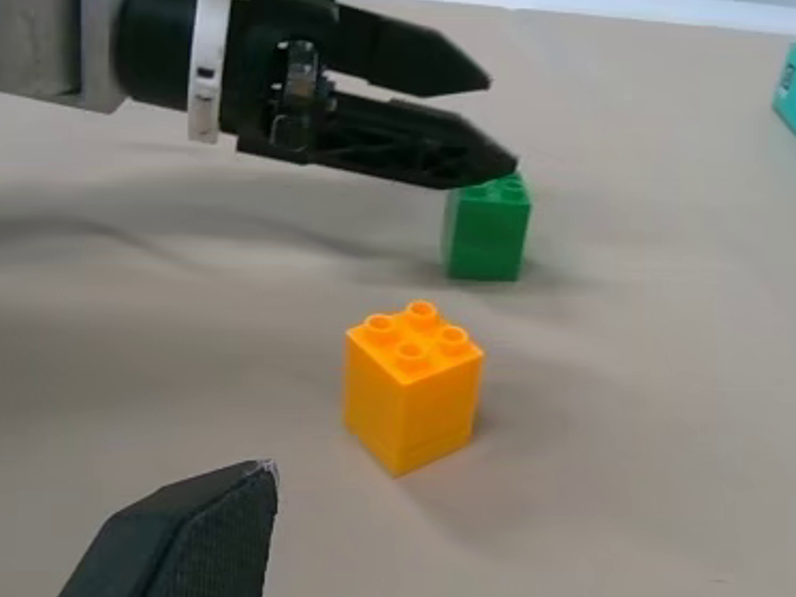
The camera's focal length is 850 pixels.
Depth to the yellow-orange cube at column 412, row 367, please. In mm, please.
239 mm.
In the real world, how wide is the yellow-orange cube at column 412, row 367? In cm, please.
4 cm.
